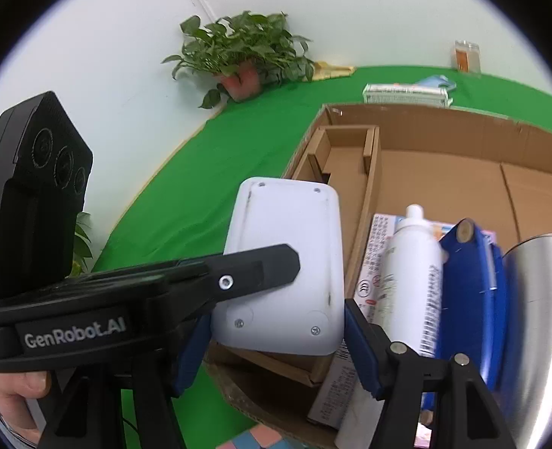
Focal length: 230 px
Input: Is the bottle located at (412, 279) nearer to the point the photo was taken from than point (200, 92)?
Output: yes
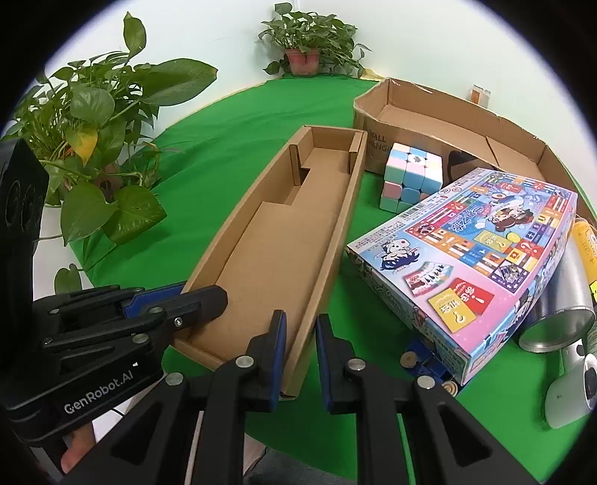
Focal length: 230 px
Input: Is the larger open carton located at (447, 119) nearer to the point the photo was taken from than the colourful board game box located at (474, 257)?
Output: no
